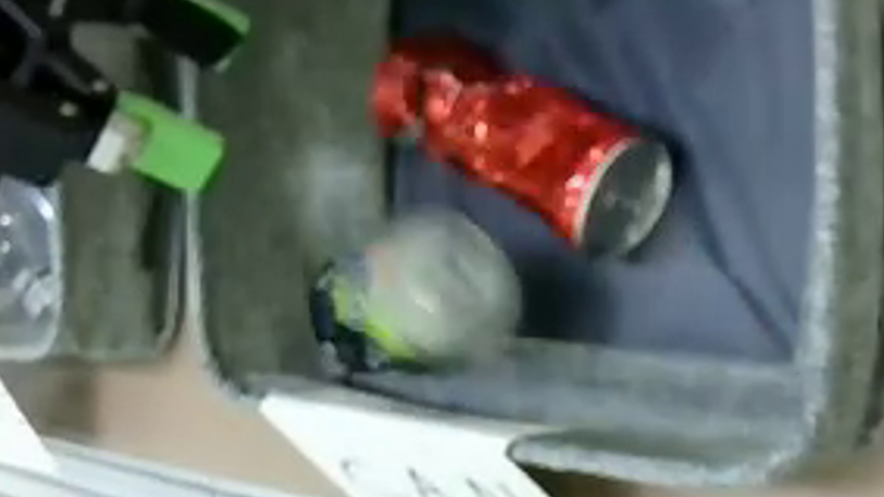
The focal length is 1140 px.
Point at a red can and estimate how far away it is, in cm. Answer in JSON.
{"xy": [513, 132], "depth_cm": 41.9}
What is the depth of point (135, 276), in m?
0.62
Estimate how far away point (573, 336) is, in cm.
46.8
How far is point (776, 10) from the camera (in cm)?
39.8
